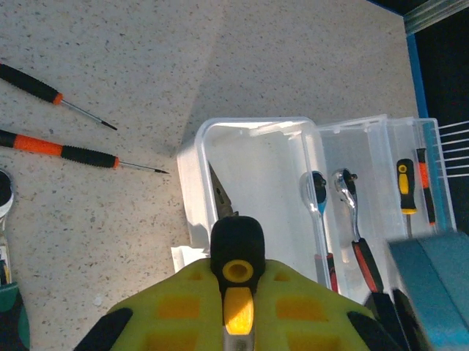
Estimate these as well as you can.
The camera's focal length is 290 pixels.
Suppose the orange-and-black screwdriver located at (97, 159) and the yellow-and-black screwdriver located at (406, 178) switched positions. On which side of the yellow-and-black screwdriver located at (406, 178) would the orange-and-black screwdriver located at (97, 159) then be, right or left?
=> right
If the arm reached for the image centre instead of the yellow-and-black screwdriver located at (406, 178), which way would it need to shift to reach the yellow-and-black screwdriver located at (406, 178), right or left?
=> right
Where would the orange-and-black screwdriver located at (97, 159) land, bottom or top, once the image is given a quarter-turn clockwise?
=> top
